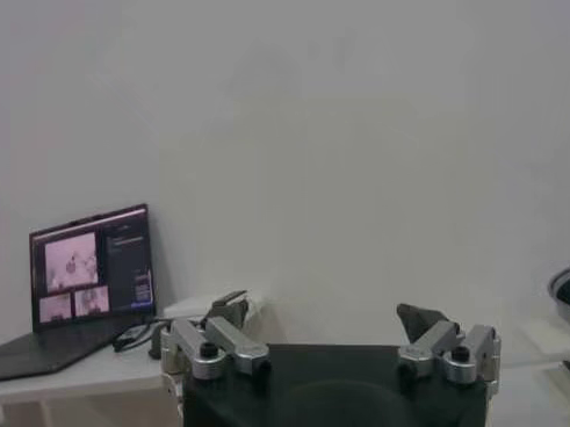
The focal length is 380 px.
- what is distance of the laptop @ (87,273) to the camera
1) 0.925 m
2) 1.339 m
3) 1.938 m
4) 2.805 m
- 1) 0.925 m
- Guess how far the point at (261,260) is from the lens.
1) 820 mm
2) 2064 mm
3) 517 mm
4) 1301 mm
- 1) 820 mm
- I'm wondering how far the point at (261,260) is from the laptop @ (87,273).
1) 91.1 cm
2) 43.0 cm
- 2) 43.0 cm
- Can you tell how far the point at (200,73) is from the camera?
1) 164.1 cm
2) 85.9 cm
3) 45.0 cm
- 2) 85.9 cm
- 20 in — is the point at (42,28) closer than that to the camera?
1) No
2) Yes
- 1) No
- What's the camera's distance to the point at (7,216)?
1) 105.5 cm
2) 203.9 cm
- 1) 105.5 cm
